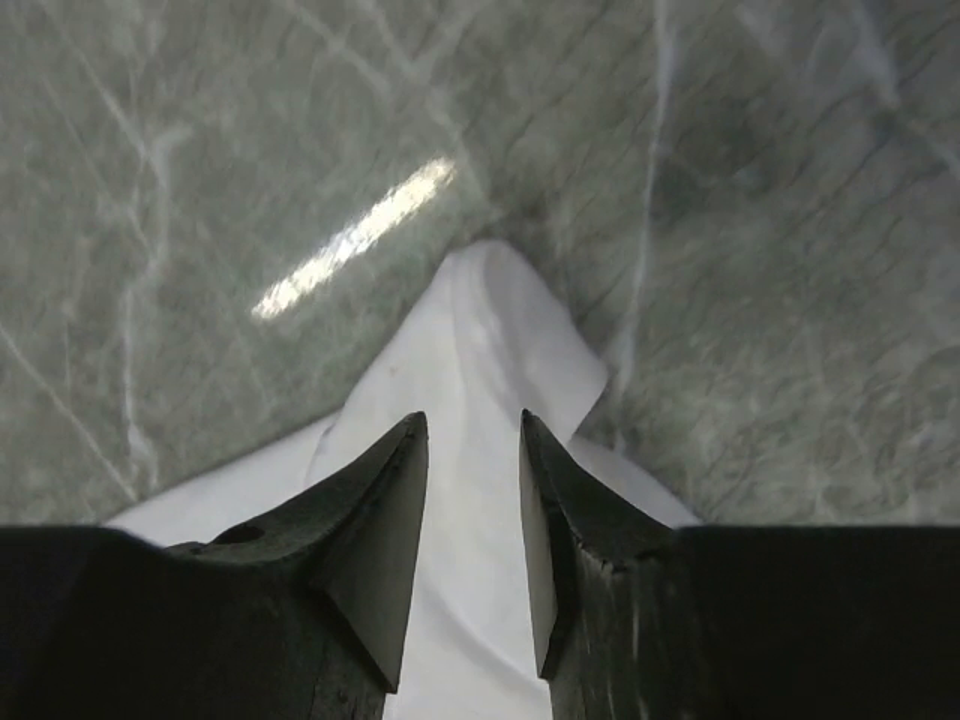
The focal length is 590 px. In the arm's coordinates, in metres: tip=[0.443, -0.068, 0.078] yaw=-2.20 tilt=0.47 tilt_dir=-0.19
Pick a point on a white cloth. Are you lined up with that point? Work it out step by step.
White cloth: pixel (488, 348)
Going straight down, the gripper lands at: (502, 364)
Gap right in the picture ≈ -0.004 m
Gap up in the picture ≈ 0.005 m
Picture right, in the arm's axes = (cos(yaw), sin(yaw)) = (cos(-2.20), sin(-2.20)) = (-0.589, -0.808)
Picture up, in the arm's axes = (-sin(yaw), cos(yaw)) = (0.808, -0.589)
Move = gap right · picture right + gap up · picture up = -0.004 · (-0.589, -0.808) + 0.005 · (0.808, -0.589) = (0.006, 0.000) m
Target = tip + move = (0.443, -0.068) + (0.006, 0.000) = (0.449, -0.068) m
Length of the move = √(0.006² + 0.000²) = 0.006 m
Lined up (within 0.02 m)? 0.006 < 0.02, so yes
